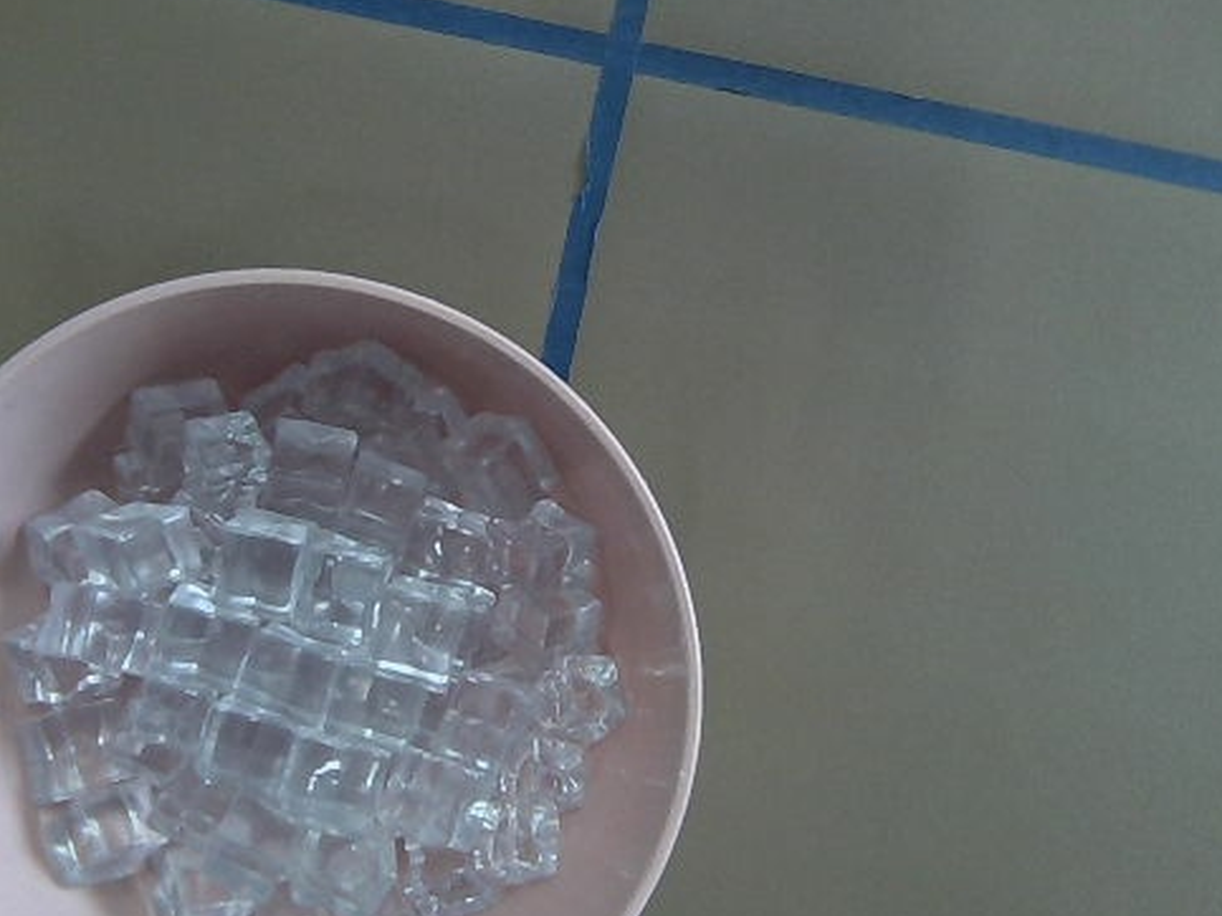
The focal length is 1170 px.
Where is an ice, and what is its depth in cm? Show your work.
Pixel: (94, 833)
Edge pixels: (47, 854), (146, 822)
Span in pixels = √((146 − 47)² + (854 − 822)²) = 104 px
True span ≈ 2.8 cm
Depth = focal length × true span ÷ span in pixels = 1170 × 2.8 ÷ 104 = 31.5 cm
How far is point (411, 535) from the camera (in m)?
0.324
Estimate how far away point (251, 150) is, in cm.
36.9
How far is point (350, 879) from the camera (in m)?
0.326
